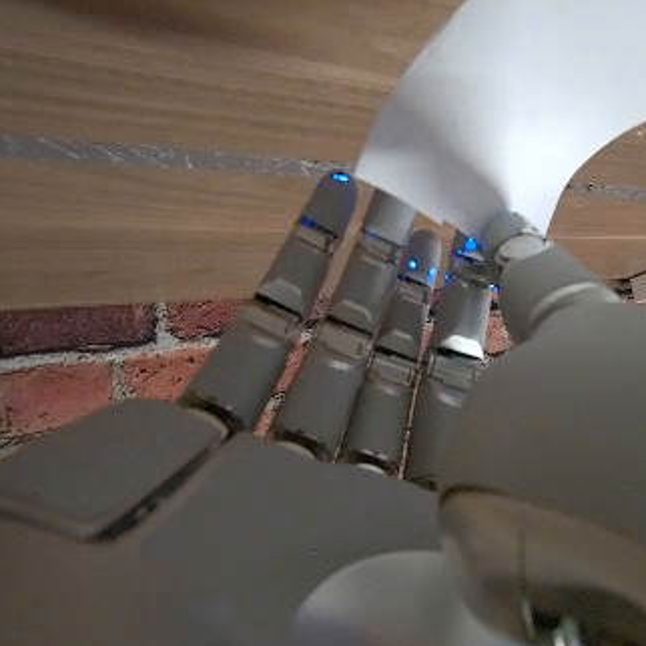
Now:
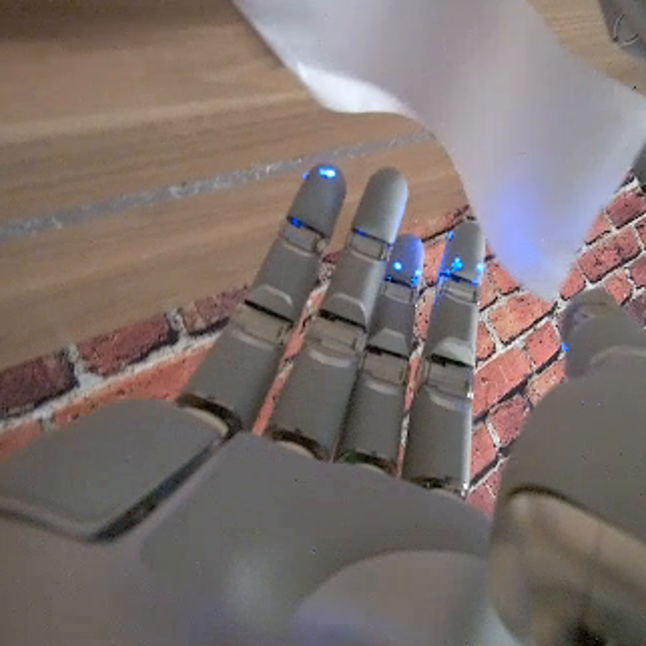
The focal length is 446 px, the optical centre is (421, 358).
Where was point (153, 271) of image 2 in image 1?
[257, 249]
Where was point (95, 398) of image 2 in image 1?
[166, 358]
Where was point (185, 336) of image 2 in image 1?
hidden
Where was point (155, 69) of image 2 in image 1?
[332, 16]
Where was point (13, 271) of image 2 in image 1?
[135, 203]
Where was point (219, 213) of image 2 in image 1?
hidden
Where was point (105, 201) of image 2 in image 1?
[239, 154]
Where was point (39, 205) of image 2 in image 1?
[179, 137]
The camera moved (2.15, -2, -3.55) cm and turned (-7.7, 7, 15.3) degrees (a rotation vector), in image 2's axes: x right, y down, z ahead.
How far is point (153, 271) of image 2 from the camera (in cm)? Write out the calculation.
Match in image 1: (257, 249)
Lens distortion: small, but non-square pixels can throw off triangulation
Estimated depth: about 38.8 cm
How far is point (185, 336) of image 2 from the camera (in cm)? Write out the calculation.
Match in image 1: hidden, so can't triangulate
Estimated depth: about 52.0 cm
